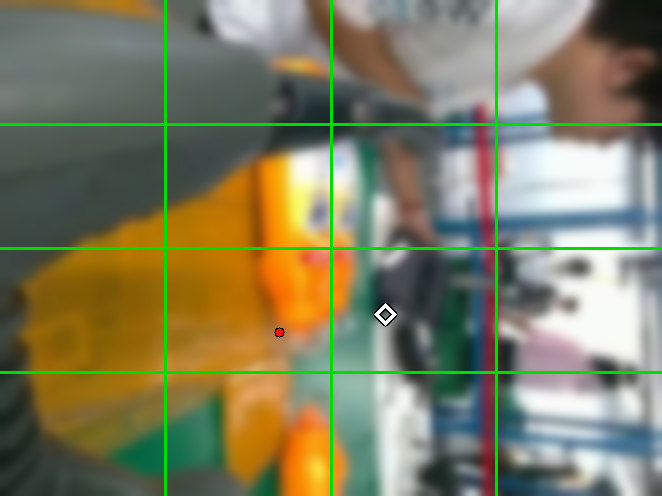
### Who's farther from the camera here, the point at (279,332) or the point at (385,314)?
point at (385,314)

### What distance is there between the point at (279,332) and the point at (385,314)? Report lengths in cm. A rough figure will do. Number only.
44

